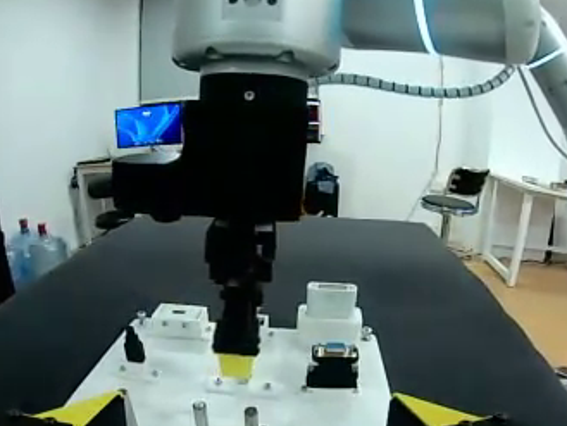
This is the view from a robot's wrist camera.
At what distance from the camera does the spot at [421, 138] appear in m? 2.92 m.
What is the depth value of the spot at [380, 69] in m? 2.75 m.
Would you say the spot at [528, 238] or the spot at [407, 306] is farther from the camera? The spot at [528, 238].
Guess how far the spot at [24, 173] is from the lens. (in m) 1.99 m.
